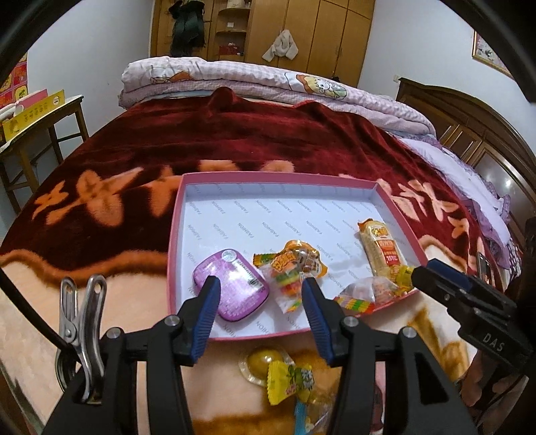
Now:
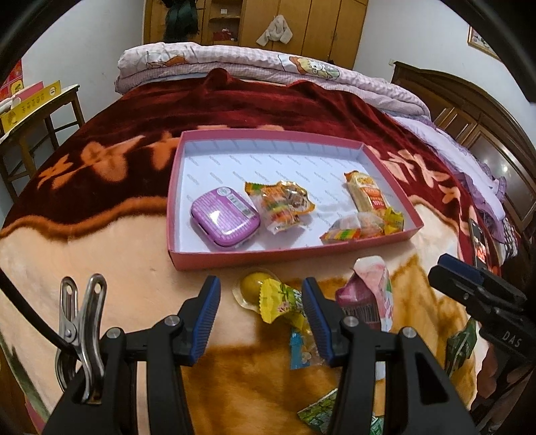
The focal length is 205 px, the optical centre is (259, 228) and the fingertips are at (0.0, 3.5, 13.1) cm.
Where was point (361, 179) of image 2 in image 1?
[375, 231]
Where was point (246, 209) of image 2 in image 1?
[253, 280]
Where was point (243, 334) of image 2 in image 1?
[250, 405]
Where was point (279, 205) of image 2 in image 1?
[290, 277]
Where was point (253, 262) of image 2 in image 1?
[261, 339]
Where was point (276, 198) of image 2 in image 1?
[287, 270]
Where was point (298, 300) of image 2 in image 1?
[305, 380]
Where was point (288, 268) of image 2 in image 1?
[297, 339]
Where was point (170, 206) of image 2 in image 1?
[171, 265]
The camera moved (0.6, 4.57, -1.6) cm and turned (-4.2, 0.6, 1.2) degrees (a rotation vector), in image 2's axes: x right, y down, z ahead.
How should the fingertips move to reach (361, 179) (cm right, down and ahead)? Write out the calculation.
In image 1: (375, 231)
Lens distortion: too large to triangulate
Estimated depth: about 23.1 cm
Right of the camera: about 12.9 cm
Down from the camera: about -6.2 cm
From the fingertips = (right, down, depth) - fingertips = (12.9, -6.2, 23.1) - (0.0, 3.5, 13.1) = (12.9, -9.7, 10.0) cm
Is that point where the fingertips would close? no
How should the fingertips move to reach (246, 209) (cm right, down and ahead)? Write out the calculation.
In image 1: (253, 280)
Lens distortion: small
With the camera's turn undone = (253, 280) rotated by (4.2, -0.6, -1.2) degrees = (252, 264)
Disparity in y = 264 - 209 = 55 px
Pixels from centre = 264 - 228 = 36 px
Depth = (focal length * move down - pixels from centre * move ahead) / disparity = (205 * 4.57 - 36 * (-1.6)) / 55 = (936.85 - (-57.6)) / 55 = 994.45 / 55 = 18.1 cm
Right of the camera = (x - centre x) * depth / focal length = (246 - 259) * 18.1 / 205 = -1.1 cm
Down from the camera = (y - centre y) * depth / focal length = (209 - 228) * 18.1 / 205 = -1.7 cm
From the fingertips = (right, down, depth) - fingertips = (-1.1, -1.7, 18.1) - (0.0, 3.5, 13.1) = (-1.1, -5.2, 5.0) cm
Is that point where the fingertips would close? no
